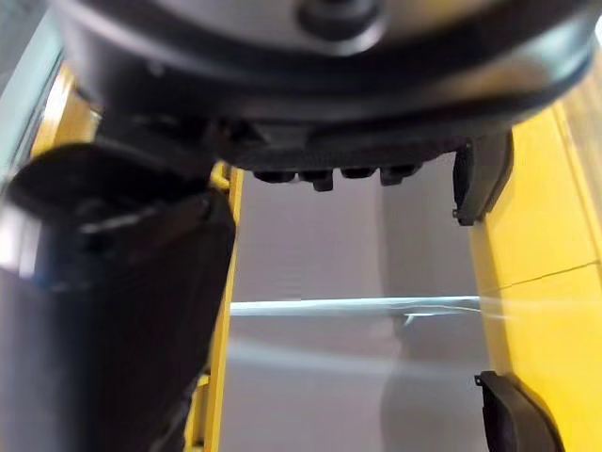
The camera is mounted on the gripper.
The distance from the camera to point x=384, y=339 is 34 inches.
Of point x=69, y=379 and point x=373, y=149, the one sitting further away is point x=373, y=149.
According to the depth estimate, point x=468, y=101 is 2 inches from the camera.
